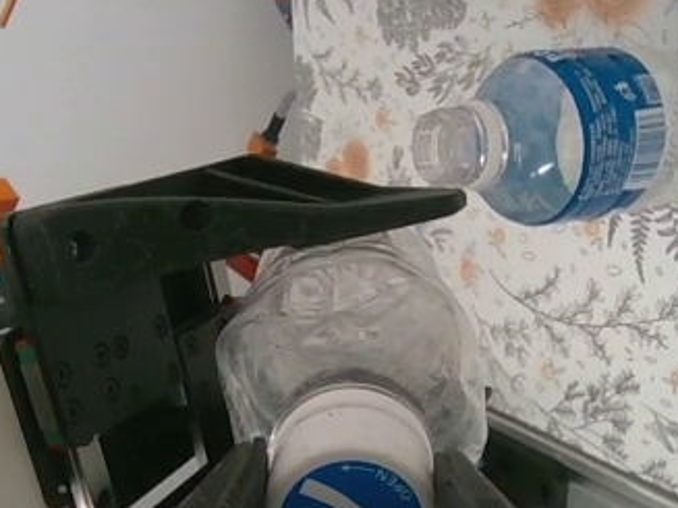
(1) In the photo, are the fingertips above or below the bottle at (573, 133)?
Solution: The fingertips appear below the bottle at (573, 133) in the photo.
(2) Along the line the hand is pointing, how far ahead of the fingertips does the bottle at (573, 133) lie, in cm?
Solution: Around 15.9 cm to go.
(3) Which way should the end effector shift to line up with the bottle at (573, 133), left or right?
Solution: The bottle at (573, 133)? right.
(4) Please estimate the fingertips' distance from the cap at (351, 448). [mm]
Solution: 14 mm in a straight line.
